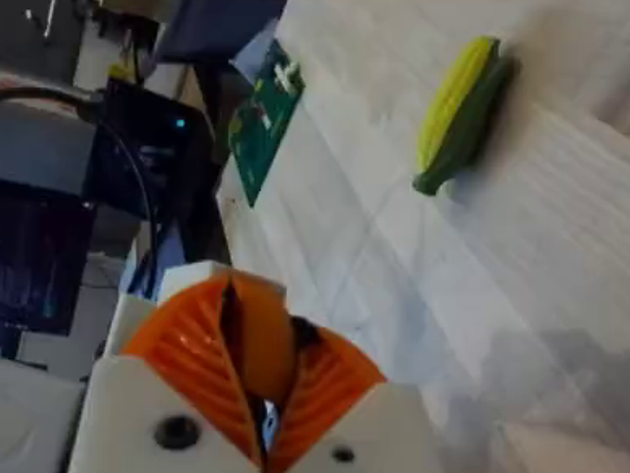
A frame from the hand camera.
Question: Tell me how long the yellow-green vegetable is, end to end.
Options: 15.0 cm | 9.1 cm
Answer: 9.1 cm

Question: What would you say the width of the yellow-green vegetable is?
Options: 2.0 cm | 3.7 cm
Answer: 3.7 cm

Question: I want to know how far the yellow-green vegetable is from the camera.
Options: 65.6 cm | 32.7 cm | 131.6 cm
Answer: 32.7 cm

